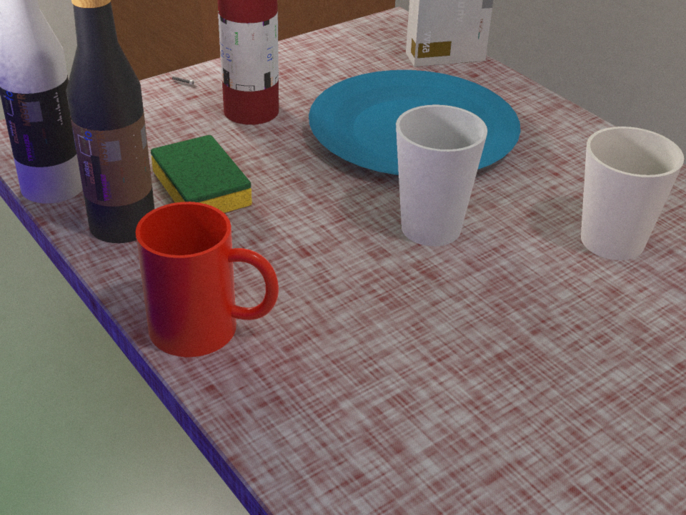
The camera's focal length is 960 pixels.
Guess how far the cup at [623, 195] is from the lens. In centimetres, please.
80.5 cm
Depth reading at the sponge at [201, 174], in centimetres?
89.9 cm
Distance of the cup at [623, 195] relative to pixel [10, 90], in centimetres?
53.0 cm
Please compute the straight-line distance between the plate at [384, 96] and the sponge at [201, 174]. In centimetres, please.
26.5 cm
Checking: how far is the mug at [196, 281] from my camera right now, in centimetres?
70.0 cm
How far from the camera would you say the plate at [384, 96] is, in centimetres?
106.8 cm
